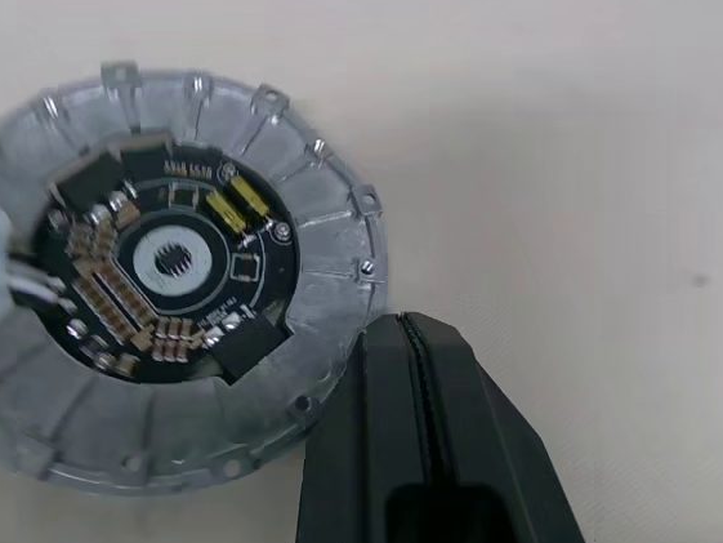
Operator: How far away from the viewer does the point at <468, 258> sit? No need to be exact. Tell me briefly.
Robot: 12 cm, roughly.
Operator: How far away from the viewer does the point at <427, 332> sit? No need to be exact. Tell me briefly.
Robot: 9 cm, roughly.
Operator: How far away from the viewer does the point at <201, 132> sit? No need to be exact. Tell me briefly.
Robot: 10 cm, roughly.
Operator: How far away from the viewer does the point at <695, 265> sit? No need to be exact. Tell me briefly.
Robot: 12 cm, roughly.
